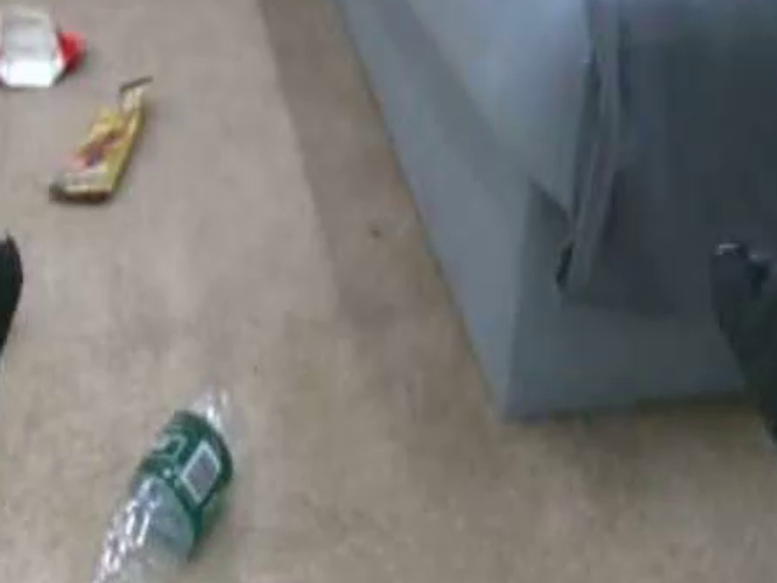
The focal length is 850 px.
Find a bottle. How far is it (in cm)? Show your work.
Position in the image: (154, 524)
Opposite edges: (118, 512), (194, 554)
Size in pixels = sqrt((194 - 118)^2 + (554 - 512)^2) = 87 px
Physical size ≈ 6.3 cm
Distance from the camera = focal length * physical size / size in pixels = 850 * 6.3 / 87 = 61.6 cm
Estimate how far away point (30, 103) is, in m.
1.15
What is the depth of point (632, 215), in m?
0.55
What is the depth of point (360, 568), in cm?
63.4
